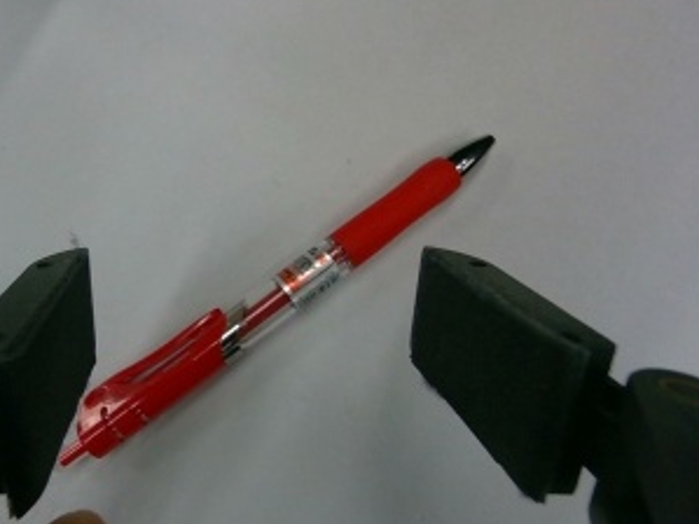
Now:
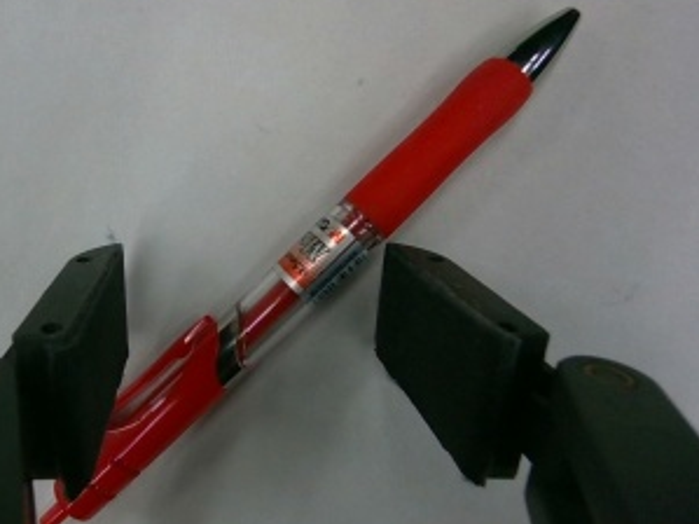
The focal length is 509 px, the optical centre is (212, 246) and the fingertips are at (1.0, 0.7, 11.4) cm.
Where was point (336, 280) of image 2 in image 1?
[317, 291]
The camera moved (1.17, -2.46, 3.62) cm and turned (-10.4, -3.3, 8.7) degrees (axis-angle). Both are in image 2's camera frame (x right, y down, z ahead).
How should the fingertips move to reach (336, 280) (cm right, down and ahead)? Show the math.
Match in image 1: (317, 291)
Lens distortion: small
With the camera's turn undone = (317, 291) rotated by (10.4, 3.3, -8.7) degrees = (347, 180)
Parallax in y = 180 - 280 = -100 px
Pixels from centre = 180 - 246 = -66 px
Depth = (focal length · move down - pixels from centre · move ahead) / parallax = (509 · (-2.46) - (-66) · 3.62) / (-100) = (-1252.14 - (-238.92)) / (-100) = -1013.22 / (-100) = 10.1 cm
Right of the camera = (x - centre x) · depth / focal length = (336 - 212) · 10.1 / 509 = 2.5 cm
Down from the camera = (y - centre y) · depth / focal length = (280 - 246) · 10.1 / 509 = 0.7 cm
Offset = (right, down, depth) - fingertips = (2.5, 0.7, 10.1) - (1.0, 0.7, 11.4) = (1.5, 0.0, -1.3) cm
Is that point where the fingertips would close? yes
